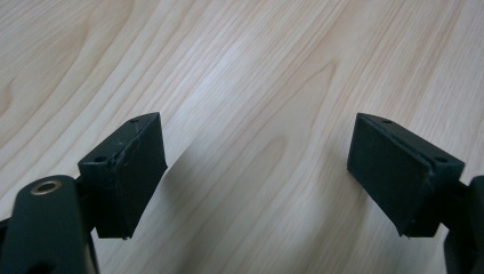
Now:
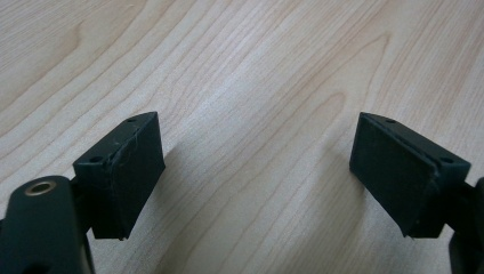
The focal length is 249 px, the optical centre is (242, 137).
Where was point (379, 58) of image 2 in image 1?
[324, 92]
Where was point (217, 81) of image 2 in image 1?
hidden
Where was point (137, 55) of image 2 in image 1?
[70, 112]
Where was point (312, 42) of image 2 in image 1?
[252, 80]
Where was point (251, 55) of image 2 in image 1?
[188, 101]
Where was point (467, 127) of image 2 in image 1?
hidden
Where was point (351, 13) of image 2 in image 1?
[295, 41]
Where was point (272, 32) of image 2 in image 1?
[210, 72]
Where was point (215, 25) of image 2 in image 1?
[150, 70]
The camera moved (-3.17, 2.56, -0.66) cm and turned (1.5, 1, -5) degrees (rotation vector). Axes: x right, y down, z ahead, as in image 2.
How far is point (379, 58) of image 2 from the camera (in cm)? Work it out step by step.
In image 1: (324, 92)
Lens distortion: small
With the camera's turn undone = (324, 92) rotated by (-1.5, -1, 5) degrees = (322, 106)
Parallax in x = 322 - 379 = -57 px
Pixels from centre = 322 - 242 = 80 px
Depth = (focal length · move right - pixels from centre · move ahead) / parallax = (249 · (-3.17) - 80 · (-0.66)) / (-57) = (-789.33 - (-52.8)) / (-57) = -736.53 / (-57) = 12.9 cm
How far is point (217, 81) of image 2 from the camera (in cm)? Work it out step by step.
In image 1: hidden, so can't triangulate
Estimated depth ≈ 12.1 cm
